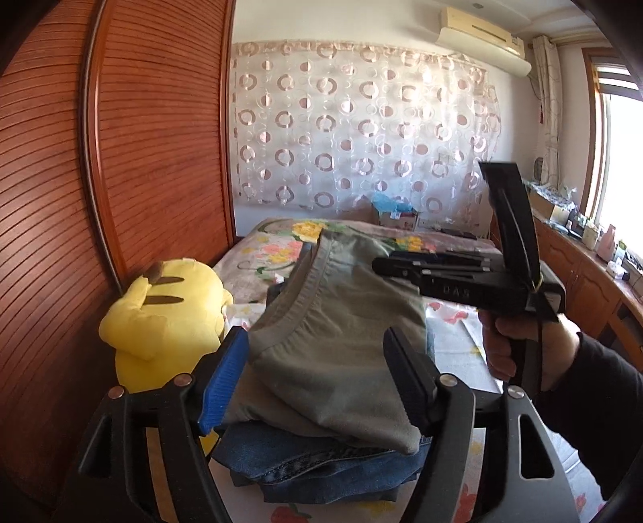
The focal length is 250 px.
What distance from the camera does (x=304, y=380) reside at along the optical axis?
15.0cm

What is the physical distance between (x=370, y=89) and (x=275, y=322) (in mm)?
2052

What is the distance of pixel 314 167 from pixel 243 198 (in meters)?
0.701

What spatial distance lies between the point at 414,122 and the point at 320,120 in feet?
2.539

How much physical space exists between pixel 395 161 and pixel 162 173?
1766mm

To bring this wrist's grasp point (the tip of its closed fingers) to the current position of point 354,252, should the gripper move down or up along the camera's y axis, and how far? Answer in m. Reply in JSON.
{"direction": "up", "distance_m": 0.056}

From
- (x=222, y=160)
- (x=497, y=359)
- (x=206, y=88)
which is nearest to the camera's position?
(x=497, y=359)

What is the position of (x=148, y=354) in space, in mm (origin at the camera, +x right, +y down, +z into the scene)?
(-283, 141, 336)

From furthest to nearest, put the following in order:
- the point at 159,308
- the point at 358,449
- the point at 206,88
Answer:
the point at 206,88, the point at 159,308, the point at 358,449

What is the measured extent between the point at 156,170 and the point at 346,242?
68.1 cm

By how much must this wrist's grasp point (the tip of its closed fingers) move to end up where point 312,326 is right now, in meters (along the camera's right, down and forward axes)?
(-0.002, 0.009, 0.065)

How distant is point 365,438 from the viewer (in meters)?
0.121

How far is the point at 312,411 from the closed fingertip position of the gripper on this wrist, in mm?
50

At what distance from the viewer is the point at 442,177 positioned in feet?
5.990

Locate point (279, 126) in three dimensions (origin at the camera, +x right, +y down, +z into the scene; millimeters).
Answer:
(-298, -1183, 1787)

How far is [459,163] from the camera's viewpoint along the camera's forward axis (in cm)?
172.6

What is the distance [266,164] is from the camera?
1965 millimetres

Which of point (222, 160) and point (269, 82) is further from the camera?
point (269, 82)

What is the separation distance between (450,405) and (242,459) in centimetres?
12.9

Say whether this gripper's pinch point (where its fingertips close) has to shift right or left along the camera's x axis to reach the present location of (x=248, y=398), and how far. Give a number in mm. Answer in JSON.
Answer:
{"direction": "left", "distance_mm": 45}

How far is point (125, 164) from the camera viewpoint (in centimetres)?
47.7

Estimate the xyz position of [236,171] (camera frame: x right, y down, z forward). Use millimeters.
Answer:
(-697, -884, 2013)

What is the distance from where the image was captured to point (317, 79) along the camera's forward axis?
5.091 ft

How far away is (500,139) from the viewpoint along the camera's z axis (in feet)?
5.046

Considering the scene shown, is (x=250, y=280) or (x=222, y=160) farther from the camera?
(x=222, y=160)

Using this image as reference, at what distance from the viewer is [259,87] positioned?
5.280 ft
